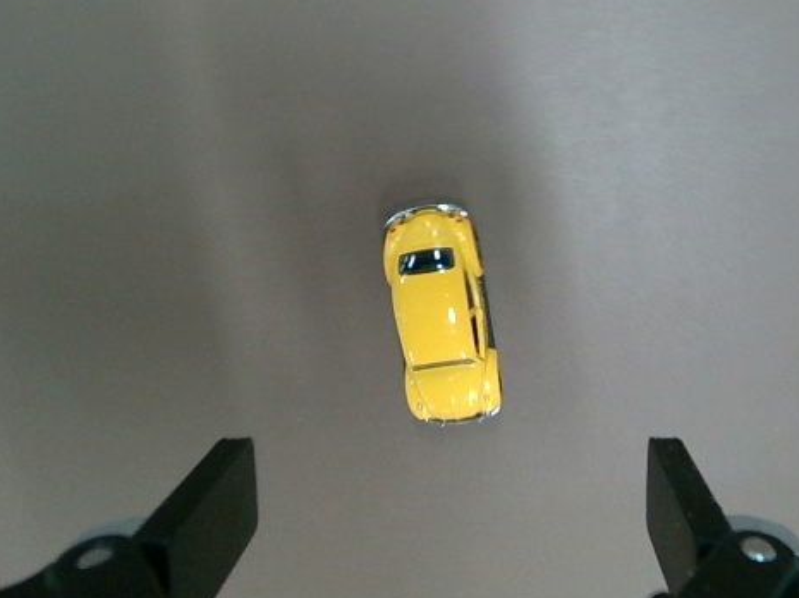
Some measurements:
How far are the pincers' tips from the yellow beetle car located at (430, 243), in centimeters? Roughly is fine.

16

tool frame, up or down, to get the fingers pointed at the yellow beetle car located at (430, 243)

up

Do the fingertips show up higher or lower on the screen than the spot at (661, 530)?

higher

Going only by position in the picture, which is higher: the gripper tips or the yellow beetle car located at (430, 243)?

the yellow beetle car located at (430, 243)

